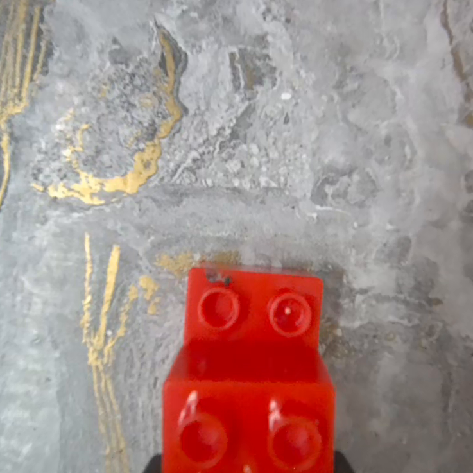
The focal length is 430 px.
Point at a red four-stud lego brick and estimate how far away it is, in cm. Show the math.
Position in the image: (246, 390)
Opposite edges: (163, 426), (333, 429)
Apparent span = sqrt((333 - 163)^2 + (429 - 426)^2) = 170 px
Actual span ≈ 3.2 cm
Distance from the camera = focal length * actual span / apparent span = 430 * 3.2 / 170 = 8.1 cm
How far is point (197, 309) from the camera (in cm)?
10.2
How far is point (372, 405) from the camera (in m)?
0.118
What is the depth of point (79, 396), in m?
0.117
